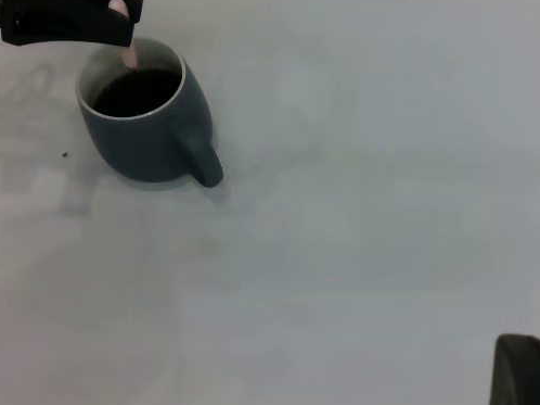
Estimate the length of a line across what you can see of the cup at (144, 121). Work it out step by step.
True size ≈ 9.3 cm
Endpoints: (91, 138), (206, 102)
Apparent size = √((206 - 91)² + (138 - 102)²) = 121 px
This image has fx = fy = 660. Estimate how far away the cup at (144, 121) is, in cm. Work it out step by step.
Distance = focal length × true size / apparent size = 660 × 9.3 / 121 = 50.7 cm
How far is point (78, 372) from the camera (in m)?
0.467
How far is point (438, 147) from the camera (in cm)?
56.8
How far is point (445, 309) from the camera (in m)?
0.494
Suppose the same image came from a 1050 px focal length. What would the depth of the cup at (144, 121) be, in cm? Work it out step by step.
Distance = focal length × true size / apparent size = 1050 × 9.3 / 121 = 80.7 cm
